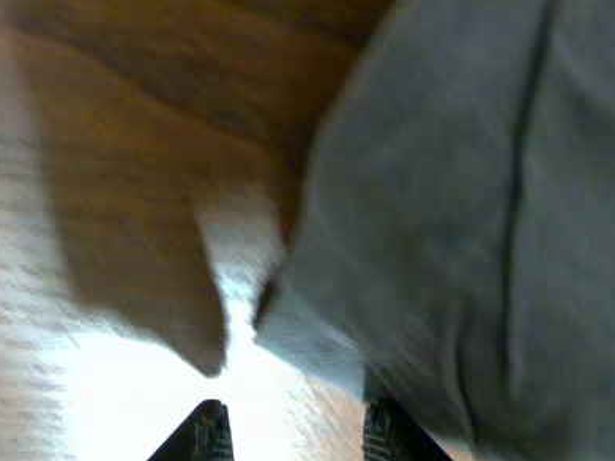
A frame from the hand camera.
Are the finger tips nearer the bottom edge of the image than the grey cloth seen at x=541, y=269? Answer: Yes.
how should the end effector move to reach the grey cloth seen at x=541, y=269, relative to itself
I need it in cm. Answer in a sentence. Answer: For the jaws to reach the grey cloth seen at x=541, y=269, they need to travel 5 centimetres to the right, 2 centimetres up and 2 centimetres forward.
